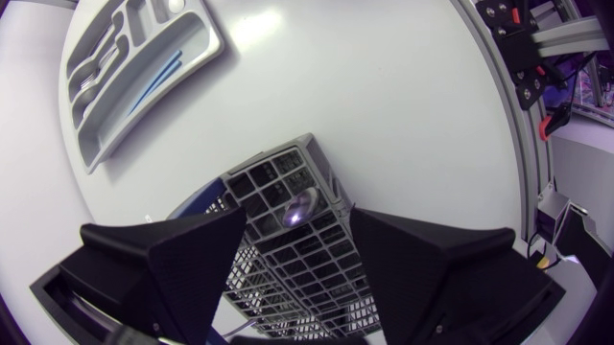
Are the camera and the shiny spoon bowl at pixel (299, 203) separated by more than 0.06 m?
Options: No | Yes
Yes
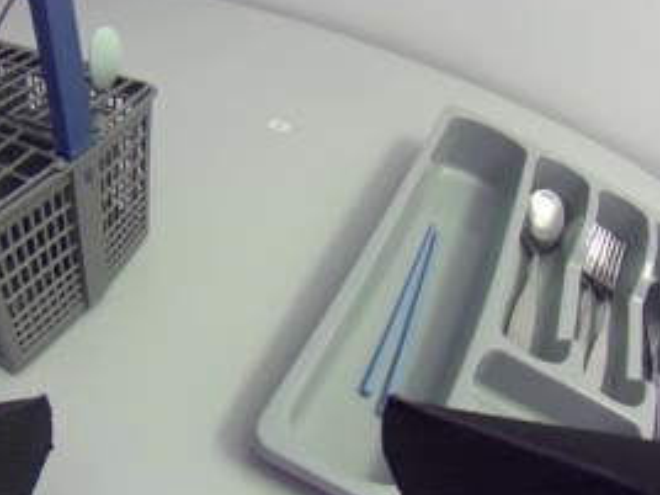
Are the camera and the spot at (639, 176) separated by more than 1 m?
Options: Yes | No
No
